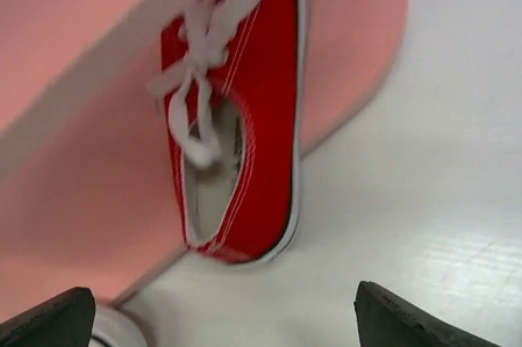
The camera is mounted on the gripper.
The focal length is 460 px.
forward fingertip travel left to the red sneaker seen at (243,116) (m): 0.099
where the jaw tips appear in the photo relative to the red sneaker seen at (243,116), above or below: below
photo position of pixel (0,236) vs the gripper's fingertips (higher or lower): higher
